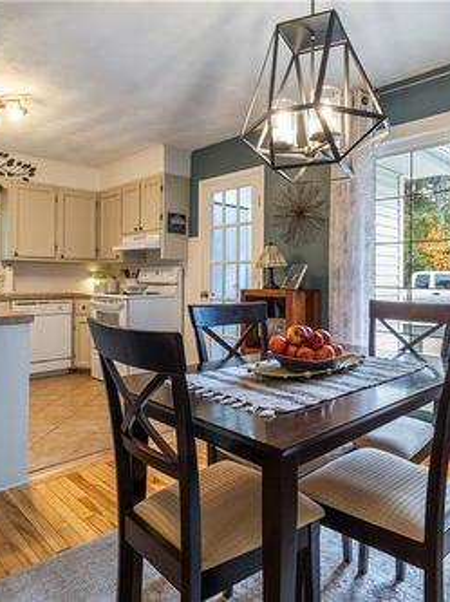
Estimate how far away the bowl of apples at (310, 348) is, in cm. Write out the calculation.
Opposite edges: (269, 351), (343, 349)
Actual size ≈ 27.2 cm
Size in pixels = √((343 - 269)² + (351 - 349)²) = 74 px
Focal length ≈ 440 px
Distance from the camera = focal length × actual size / size in pixels = 440 × 27.2 / 74 = 161.7 cm
